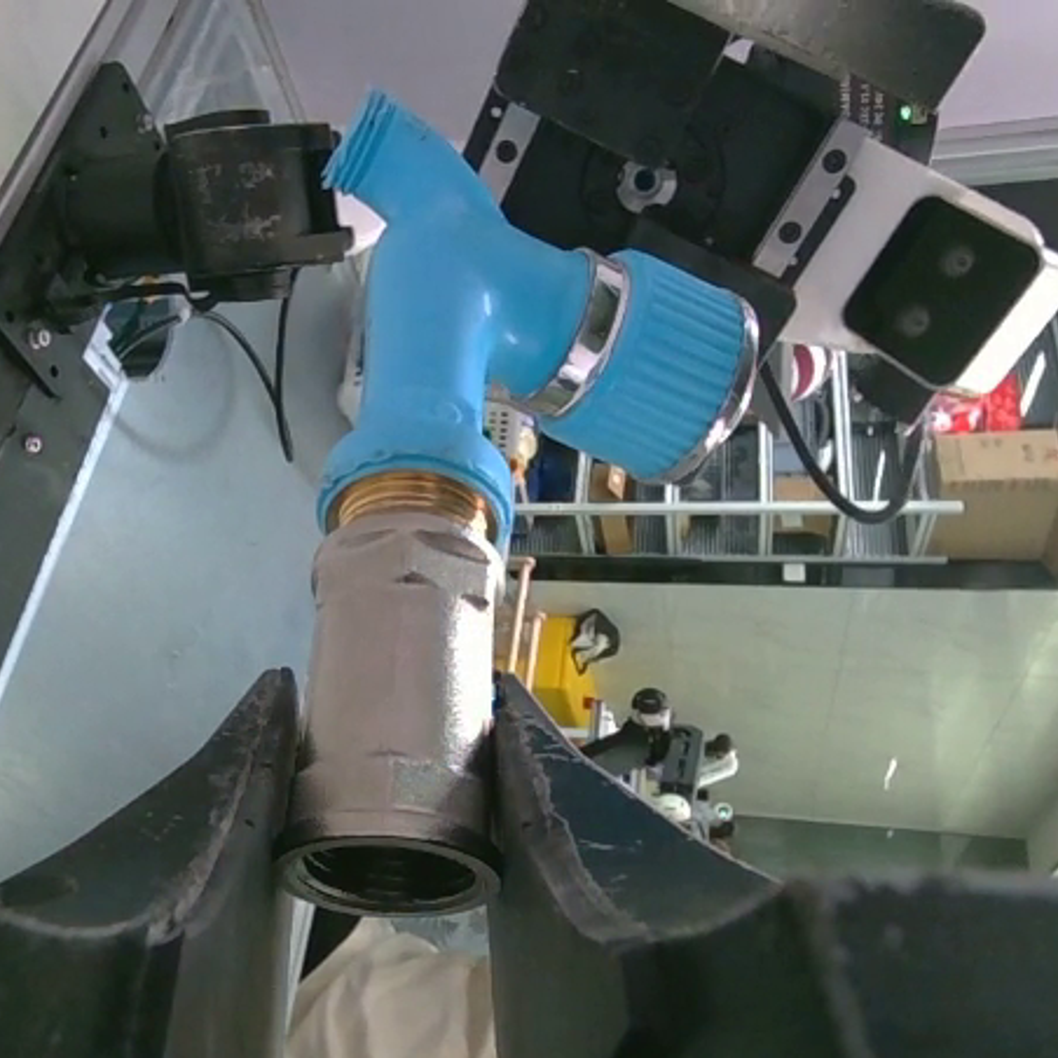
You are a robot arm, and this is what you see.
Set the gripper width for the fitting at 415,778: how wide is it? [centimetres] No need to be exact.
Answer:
2 centimetres.
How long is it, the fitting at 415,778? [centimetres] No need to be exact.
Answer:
6 centimetres.
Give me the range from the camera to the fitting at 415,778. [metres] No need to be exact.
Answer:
0.11 metres.
